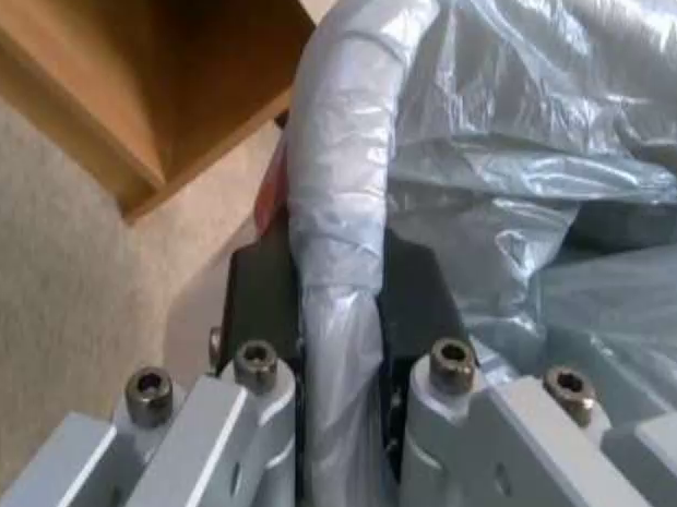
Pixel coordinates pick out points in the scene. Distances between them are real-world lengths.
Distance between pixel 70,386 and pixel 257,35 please 12.0 inches
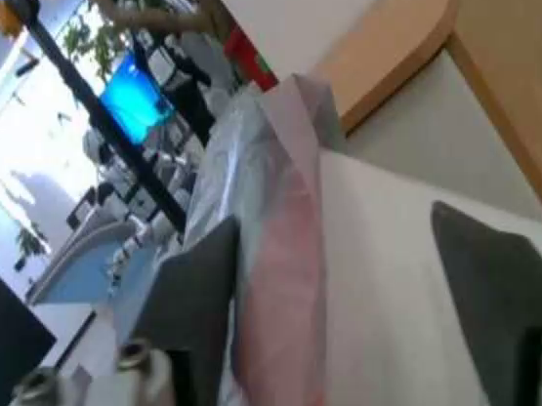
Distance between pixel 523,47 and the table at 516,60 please 1.5 inches
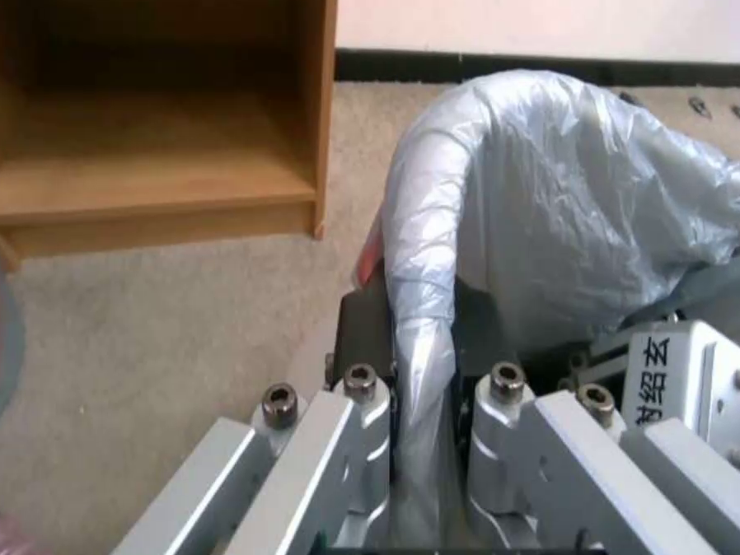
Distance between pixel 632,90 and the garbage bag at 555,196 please 44.6 inches
